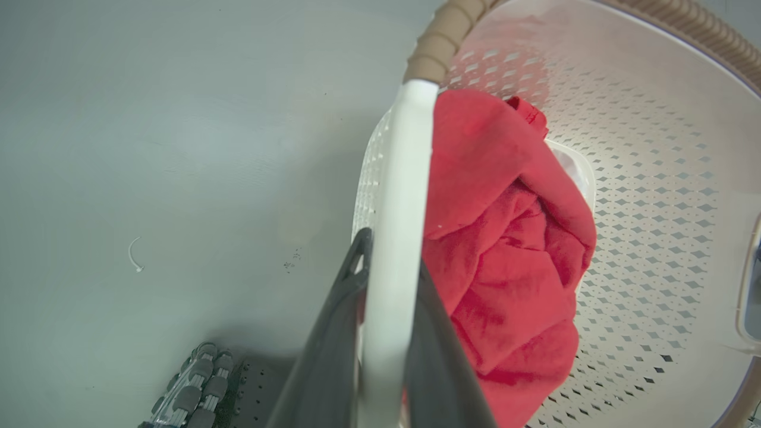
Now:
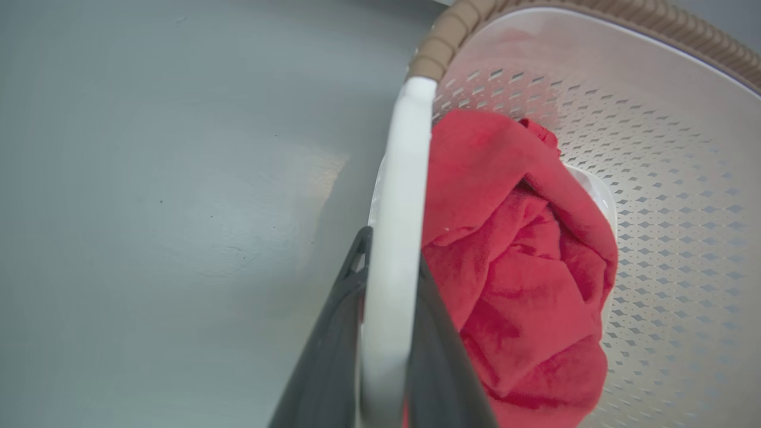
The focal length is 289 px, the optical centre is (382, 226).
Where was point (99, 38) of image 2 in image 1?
out of view
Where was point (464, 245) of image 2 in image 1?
moved
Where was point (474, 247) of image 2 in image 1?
moved
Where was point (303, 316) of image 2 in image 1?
[286, 91]
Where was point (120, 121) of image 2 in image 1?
out of view
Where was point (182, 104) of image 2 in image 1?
out of view
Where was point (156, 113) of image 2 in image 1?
out of view
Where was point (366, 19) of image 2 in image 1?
out of view
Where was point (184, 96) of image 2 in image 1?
out of view
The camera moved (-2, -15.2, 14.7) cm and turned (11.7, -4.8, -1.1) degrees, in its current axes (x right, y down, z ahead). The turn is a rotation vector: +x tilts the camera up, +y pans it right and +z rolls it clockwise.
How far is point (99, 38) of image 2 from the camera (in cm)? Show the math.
Match in image 1: out of view, so can't triangulate
Depth by eye ≈ 17.7 cm
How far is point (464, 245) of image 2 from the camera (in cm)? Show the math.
Match in image 1: it moved, so can't triangulate
Depth by eye ≈ 13.1 cm
